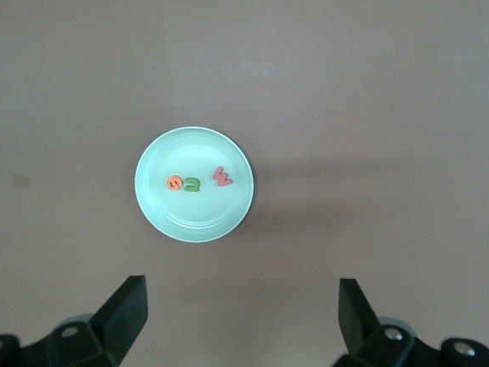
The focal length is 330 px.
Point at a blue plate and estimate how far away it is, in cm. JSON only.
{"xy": [194, 181], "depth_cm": 56.1}
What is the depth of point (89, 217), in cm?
57.8
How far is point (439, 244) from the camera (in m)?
0.583
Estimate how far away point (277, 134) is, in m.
0.557
